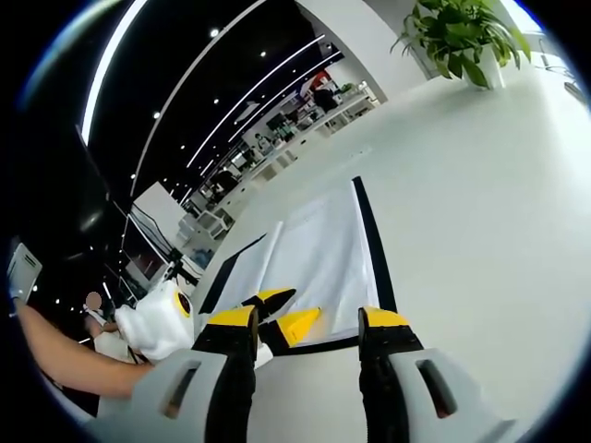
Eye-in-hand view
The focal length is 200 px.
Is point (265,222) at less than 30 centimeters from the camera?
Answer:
No
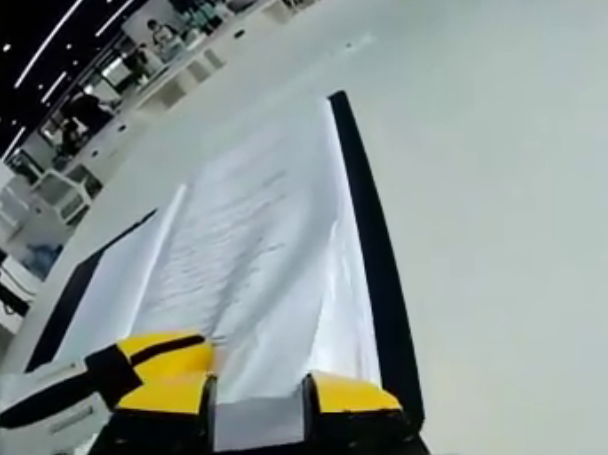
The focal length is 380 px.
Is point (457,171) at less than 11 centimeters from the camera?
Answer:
No
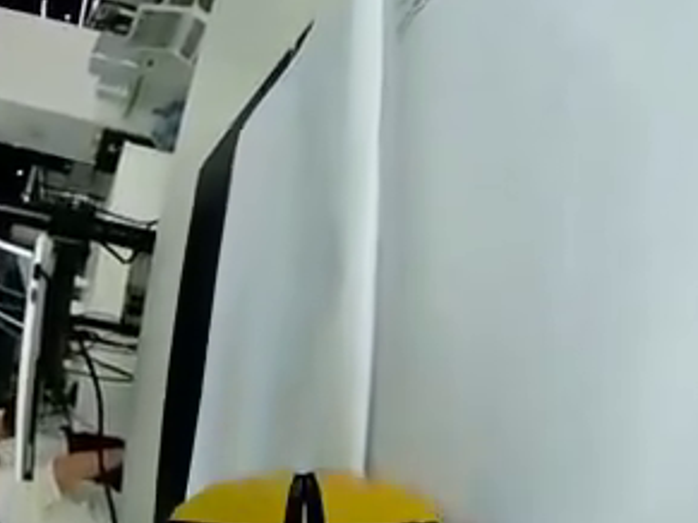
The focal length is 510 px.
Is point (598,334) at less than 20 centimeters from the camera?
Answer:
Yes
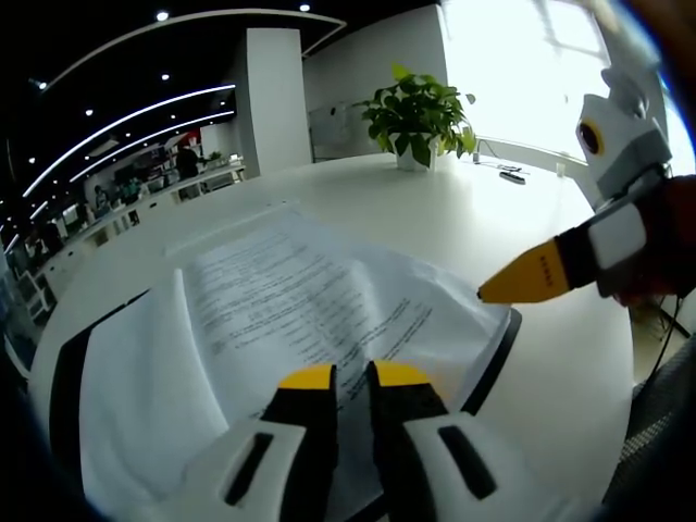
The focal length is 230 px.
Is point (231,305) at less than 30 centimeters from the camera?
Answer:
Yes
